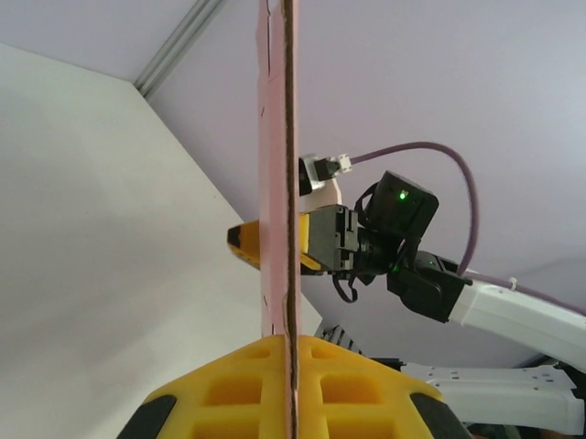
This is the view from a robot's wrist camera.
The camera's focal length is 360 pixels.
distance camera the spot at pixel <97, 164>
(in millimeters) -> 555 mm.
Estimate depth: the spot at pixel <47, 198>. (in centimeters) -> 43.8 cm.
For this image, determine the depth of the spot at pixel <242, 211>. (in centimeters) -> 84.8 cm.
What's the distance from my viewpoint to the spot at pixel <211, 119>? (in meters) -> 0.817 m.
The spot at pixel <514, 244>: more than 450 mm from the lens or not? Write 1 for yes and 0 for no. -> 1
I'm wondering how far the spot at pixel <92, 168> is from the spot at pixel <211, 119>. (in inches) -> 13.3 in.
